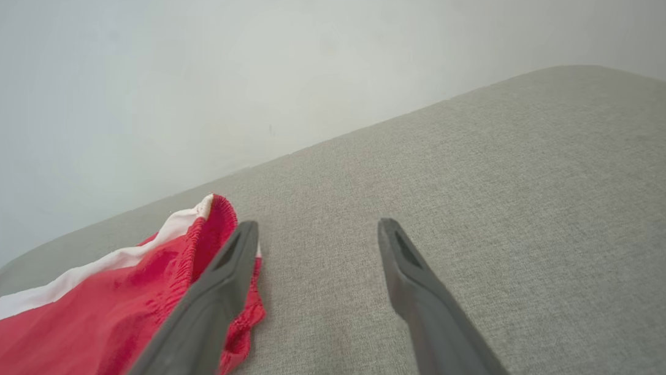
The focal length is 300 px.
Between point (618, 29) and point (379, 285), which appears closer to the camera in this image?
point (379, 285)

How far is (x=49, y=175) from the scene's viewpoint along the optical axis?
0.646 meters

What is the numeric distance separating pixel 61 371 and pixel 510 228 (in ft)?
1.124

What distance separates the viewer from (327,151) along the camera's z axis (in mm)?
400

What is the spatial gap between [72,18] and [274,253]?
0.604 metres

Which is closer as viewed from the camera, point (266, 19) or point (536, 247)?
point (536, 247)

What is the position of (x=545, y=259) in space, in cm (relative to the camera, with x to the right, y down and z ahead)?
(12.3, 4.1, 16.8)

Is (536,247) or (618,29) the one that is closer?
(536,247)

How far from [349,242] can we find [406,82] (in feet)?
1.453

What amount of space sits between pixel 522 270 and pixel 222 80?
569 millimetres

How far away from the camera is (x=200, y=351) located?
2.44 inches

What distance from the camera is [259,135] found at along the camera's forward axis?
2.036 ft

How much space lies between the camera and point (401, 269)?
0.085 meters

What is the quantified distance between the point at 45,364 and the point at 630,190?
1.470ft

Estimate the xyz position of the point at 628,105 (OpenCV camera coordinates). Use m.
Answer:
(0.273, -0.076, 0.277)

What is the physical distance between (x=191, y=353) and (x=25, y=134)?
83.4cm

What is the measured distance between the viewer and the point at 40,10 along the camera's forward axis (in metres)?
0.516

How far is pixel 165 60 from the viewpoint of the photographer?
0.557 metres

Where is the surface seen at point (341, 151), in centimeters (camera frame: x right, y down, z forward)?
(1.1, -4.5, 38.0)

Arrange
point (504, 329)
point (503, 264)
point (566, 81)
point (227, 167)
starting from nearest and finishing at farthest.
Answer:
point (504, 329) < point (503, 264) < point (566, 81) < point (227, 167)

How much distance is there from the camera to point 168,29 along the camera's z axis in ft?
1.757

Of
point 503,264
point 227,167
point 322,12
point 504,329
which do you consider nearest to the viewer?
point 504,329
